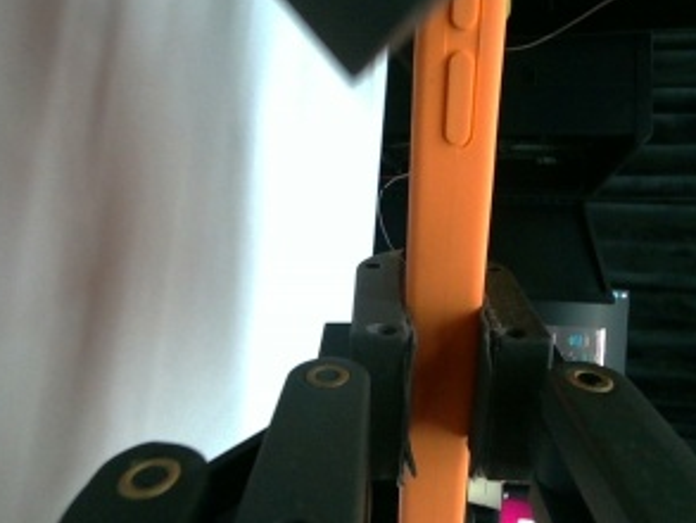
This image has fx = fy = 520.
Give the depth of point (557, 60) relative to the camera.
About 129.6 cm from the camera.
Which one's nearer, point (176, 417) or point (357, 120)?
The closer one is point (176, 417).
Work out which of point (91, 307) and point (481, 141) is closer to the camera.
Should be point (481, 141).
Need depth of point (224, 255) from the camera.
Roughly 19.2 cm from the viewpoint.
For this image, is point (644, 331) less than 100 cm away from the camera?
nope
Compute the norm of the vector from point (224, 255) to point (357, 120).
About 22.1 cm apart.
